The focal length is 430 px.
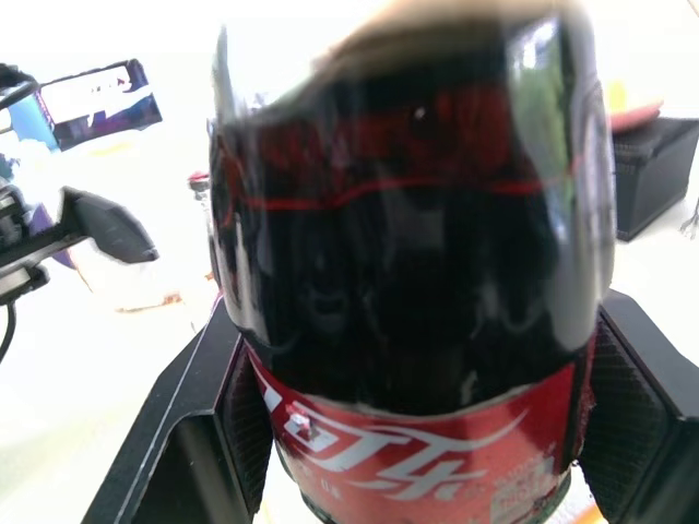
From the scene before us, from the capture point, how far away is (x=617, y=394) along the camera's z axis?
6.3 centimetres

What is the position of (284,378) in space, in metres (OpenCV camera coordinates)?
(-0.008, 0.016, 0.058)

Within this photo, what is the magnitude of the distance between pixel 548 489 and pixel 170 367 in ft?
0.196

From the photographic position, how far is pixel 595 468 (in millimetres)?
67

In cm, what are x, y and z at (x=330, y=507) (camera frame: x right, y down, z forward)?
(-0.2, 3.8, 6.6)

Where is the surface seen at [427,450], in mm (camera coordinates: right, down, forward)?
(11, 24, 55)

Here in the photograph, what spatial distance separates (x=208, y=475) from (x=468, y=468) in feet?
0.117

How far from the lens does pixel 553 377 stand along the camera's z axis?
0.181 feet

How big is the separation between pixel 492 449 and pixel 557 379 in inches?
0.49

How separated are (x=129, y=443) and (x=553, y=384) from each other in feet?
0.183

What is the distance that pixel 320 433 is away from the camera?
0.058m

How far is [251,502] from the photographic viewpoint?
0.066 metres

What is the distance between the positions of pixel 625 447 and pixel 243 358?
0.188 feet

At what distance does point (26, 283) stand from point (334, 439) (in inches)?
8.08

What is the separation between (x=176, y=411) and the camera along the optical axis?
0.057m

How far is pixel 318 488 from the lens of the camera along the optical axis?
0.065 m

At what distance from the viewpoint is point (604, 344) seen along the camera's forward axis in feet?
0.217

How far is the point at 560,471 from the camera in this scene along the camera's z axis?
6.4 centimetres
